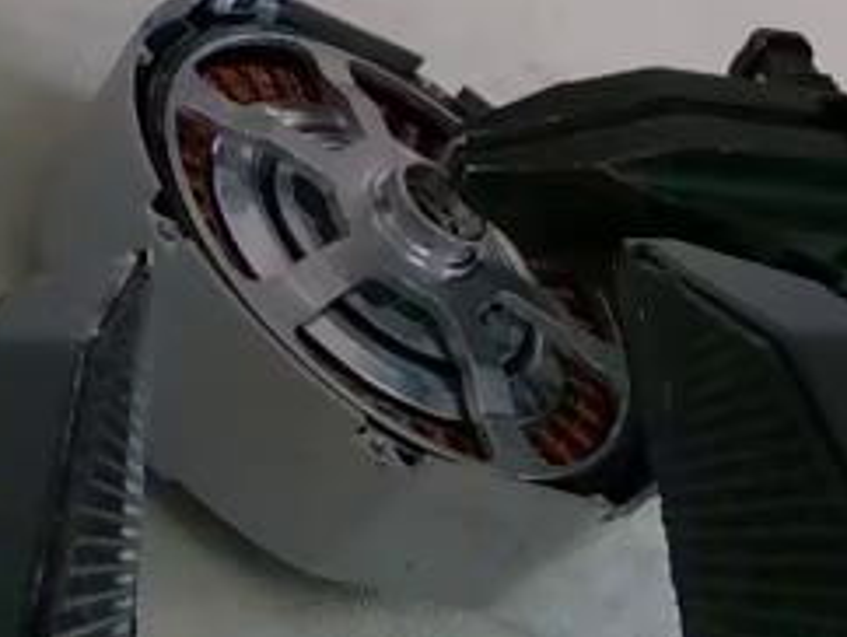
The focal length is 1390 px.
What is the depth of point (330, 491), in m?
0.162
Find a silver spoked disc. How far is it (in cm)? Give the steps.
Position in the image: (327, 211)
Edges: (216, 36), (559, 479)
Apparent span = sqrt((559 - 216)^2 + (479 - 36)^2) = 560 px
Physical span: about 7.8 cm
Depth = focal length * physical span / apparent span = 1390 * 7.8 / 560 = 19.4 cm
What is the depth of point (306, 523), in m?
0.165
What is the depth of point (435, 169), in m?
0.206
